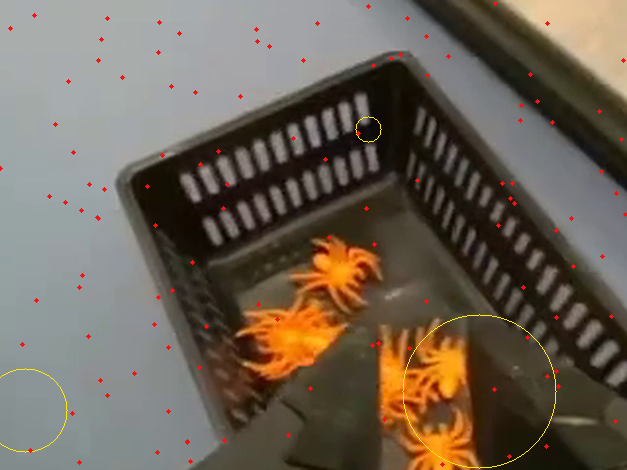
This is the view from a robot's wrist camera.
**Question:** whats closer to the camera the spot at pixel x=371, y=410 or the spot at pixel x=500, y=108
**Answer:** The spot at pixel x=371, y=410

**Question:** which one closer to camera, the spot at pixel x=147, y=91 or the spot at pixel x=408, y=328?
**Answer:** The spot at pixel x=408, y=328

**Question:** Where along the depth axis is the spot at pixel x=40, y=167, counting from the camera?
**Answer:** Roughly 29.1 centimeters

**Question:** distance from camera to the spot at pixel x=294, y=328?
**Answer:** Roughly 22.8 centimeters

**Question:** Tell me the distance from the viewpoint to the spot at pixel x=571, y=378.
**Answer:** Roughly 7.7 centimeters

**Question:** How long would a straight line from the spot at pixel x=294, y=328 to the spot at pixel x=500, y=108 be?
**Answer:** Roughly 13.5 centimeters

